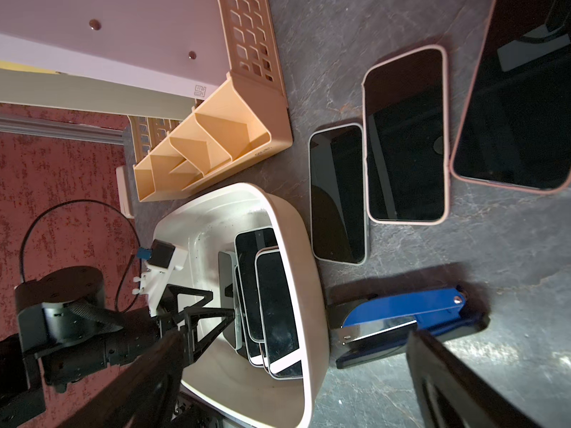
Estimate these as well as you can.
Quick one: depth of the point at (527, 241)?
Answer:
185 mm.
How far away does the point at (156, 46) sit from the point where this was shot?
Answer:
261 mm.
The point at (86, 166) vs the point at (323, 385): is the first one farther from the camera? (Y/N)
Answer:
Y.
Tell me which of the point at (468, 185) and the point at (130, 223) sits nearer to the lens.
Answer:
The point at (468, 185).
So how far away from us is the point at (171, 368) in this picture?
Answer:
90 mm.
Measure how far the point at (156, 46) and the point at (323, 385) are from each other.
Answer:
437 mm.
